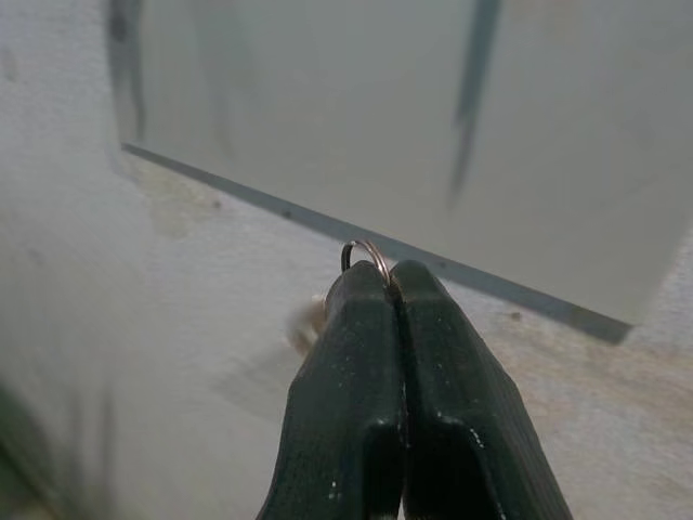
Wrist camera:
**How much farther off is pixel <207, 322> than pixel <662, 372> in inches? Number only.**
6.0

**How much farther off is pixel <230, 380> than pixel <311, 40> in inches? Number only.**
5.3

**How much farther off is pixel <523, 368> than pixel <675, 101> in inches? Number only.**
2.3

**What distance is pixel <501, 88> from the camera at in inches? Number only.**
5.7

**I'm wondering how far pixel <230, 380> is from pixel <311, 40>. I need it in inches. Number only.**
9.1

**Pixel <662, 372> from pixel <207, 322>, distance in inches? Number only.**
10.0

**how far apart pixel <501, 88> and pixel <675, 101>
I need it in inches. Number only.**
1.9

